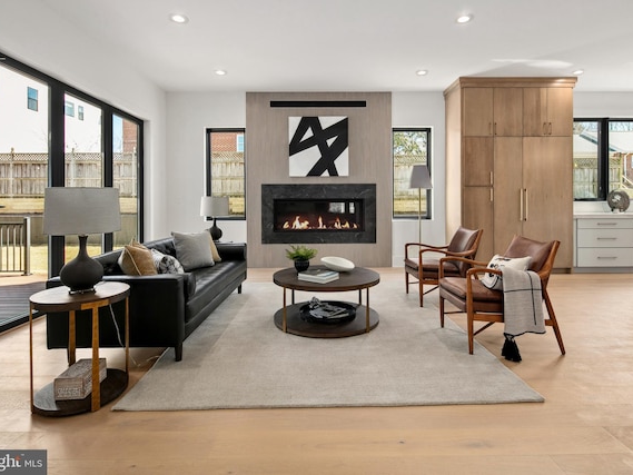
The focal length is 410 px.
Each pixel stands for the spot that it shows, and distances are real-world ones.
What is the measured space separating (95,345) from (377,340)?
1871 millimetres

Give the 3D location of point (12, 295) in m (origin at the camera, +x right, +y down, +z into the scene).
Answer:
(-2.90, 0.55, 3.98)

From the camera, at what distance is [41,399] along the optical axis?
7.00ft

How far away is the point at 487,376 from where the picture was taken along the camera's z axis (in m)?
2.42

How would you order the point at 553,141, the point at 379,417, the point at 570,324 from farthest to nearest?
the point at 553,141 → the point at 570,324 → the point at 379,417

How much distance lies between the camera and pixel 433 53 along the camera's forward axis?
4.91 m

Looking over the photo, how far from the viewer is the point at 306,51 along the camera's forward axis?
4836mm

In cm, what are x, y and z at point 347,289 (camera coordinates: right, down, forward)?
(24, 40, 313)

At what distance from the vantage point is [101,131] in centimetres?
500

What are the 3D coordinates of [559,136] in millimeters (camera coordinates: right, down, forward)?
(3541, -1477, 5883)

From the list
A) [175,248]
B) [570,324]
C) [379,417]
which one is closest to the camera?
[379,417]

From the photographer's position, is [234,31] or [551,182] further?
[551,182]

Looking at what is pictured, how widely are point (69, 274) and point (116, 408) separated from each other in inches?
28.7

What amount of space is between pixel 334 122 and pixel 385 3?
2836 mm

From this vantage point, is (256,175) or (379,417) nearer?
(379,417)

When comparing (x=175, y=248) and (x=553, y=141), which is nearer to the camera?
(x=175, y=248)

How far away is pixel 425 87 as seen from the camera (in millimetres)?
6309

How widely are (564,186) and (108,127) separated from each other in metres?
6.27

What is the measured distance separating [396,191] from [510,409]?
5.05 meters

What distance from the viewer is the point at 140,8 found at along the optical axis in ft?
12.4

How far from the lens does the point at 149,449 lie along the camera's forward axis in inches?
68.7

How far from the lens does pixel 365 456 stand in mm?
1676

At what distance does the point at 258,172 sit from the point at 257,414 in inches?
196
